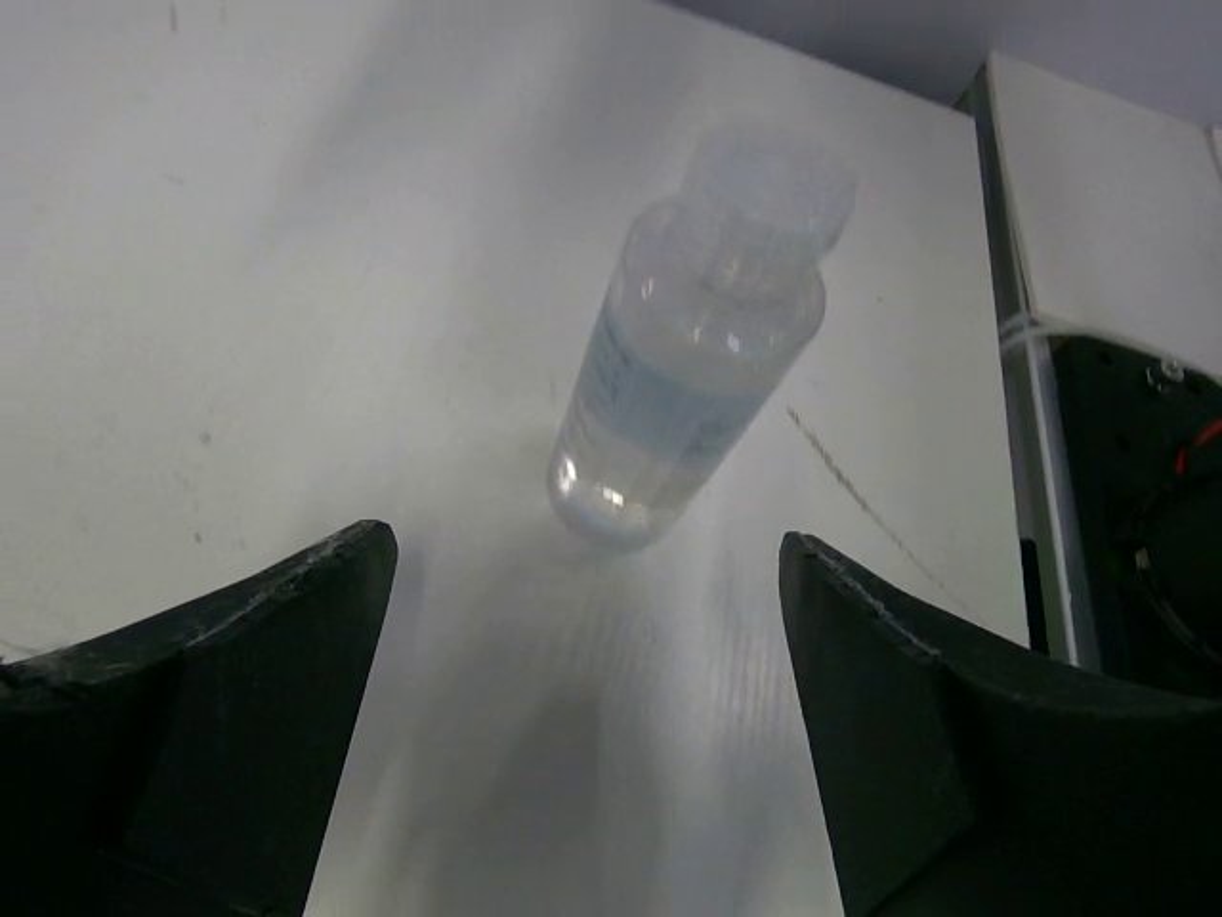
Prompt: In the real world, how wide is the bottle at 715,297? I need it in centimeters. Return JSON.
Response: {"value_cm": 3.9}

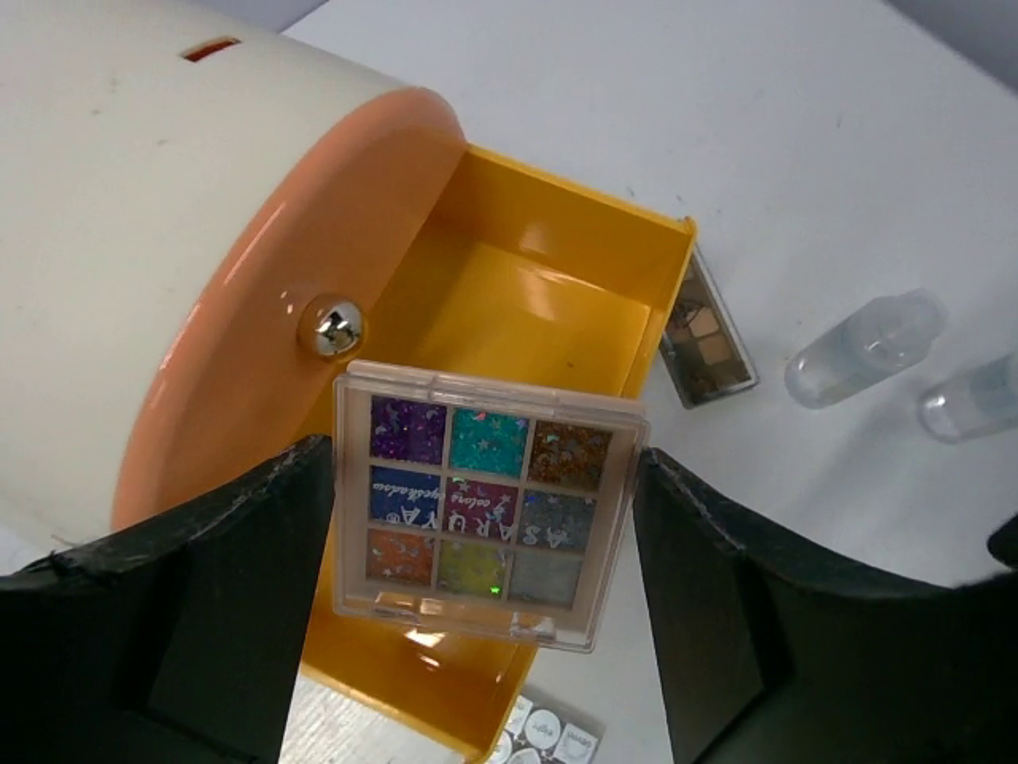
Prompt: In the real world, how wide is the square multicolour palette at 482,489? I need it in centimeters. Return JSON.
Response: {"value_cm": 6.6}

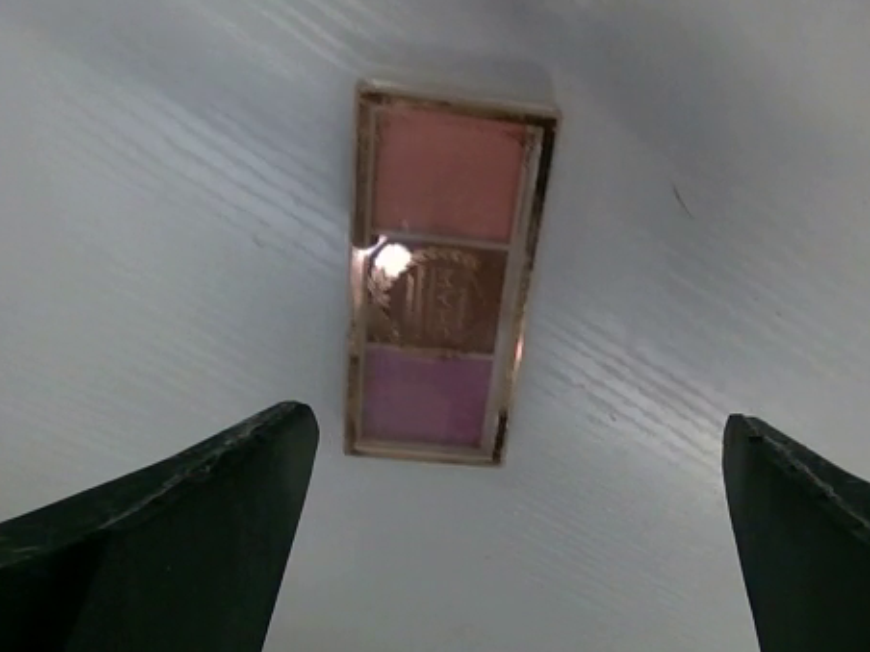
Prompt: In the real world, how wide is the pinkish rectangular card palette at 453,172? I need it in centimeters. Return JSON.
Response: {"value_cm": 4.4}

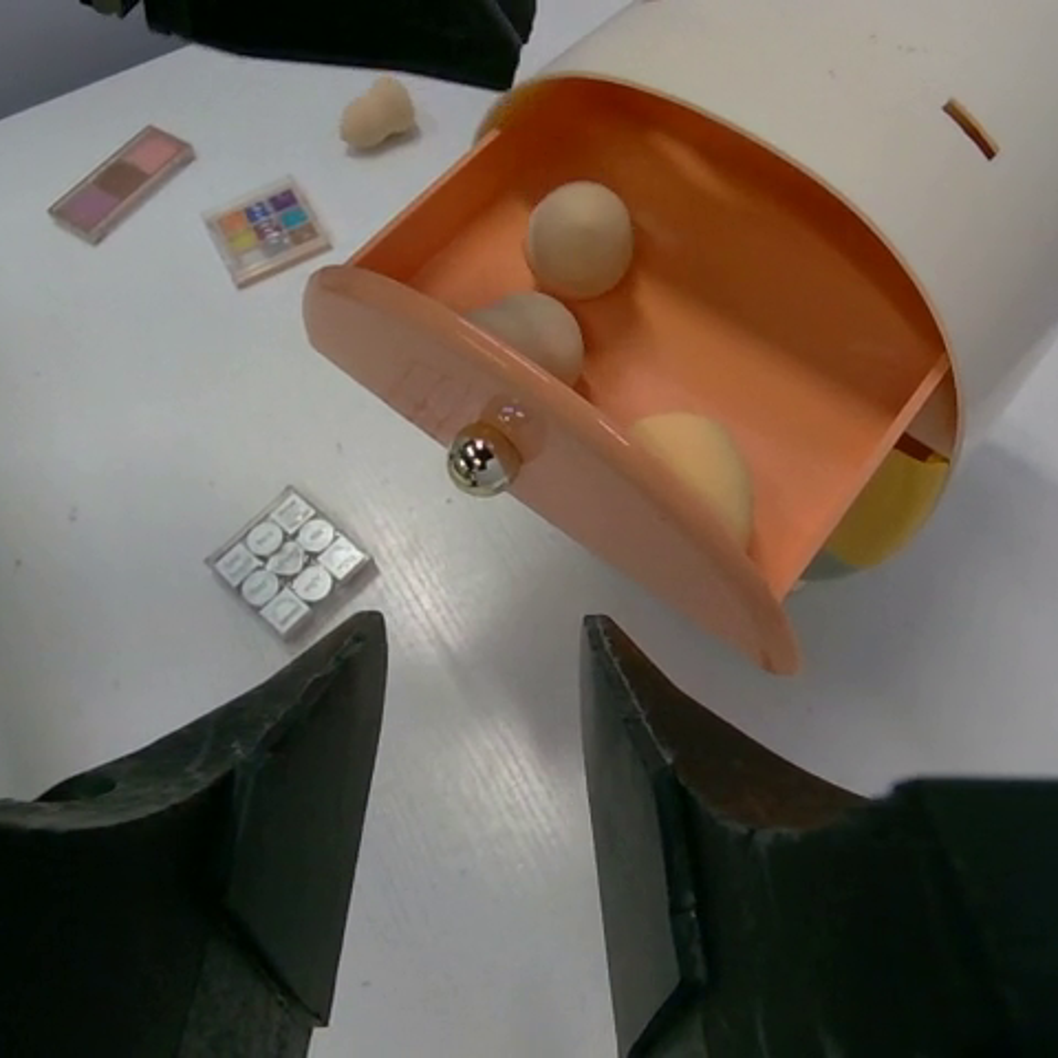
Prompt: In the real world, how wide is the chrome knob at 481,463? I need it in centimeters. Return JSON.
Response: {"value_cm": 2.2}

